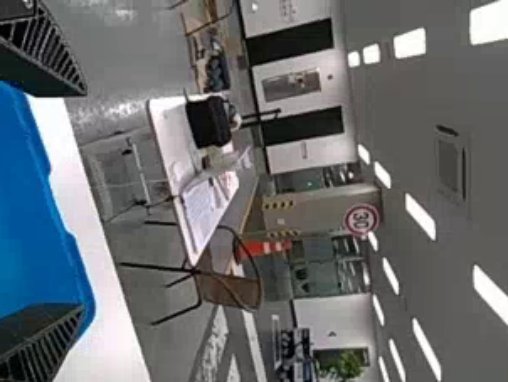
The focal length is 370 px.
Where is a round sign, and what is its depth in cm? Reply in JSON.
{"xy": [360, 221], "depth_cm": 493.0}
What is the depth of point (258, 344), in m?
5.912
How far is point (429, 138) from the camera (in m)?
4.516
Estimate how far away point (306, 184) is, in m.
9.823
